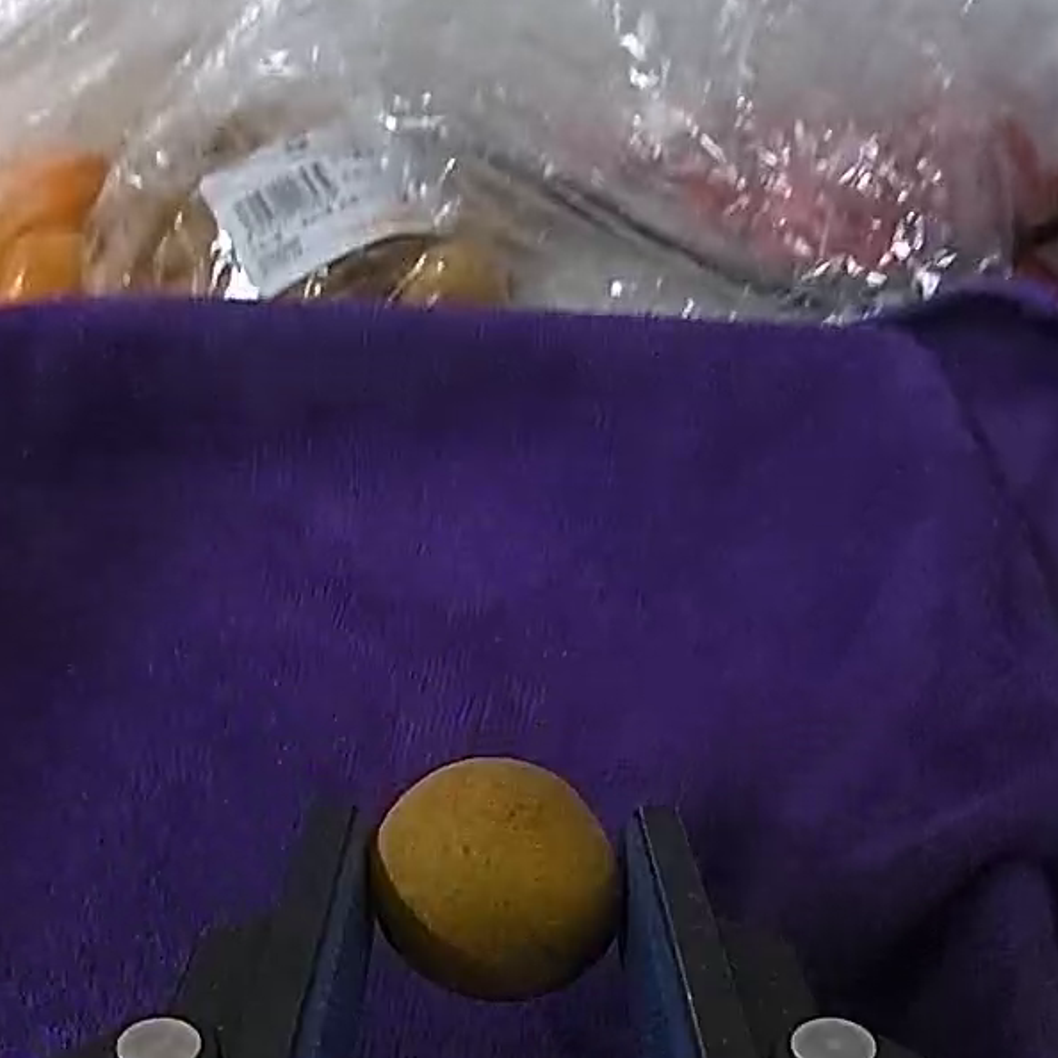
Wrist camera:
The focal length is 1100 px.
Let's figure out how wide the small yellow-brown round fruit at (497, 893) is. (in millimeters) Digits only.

25

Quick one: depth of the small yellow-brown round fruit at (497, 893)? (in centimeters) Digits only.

10.2

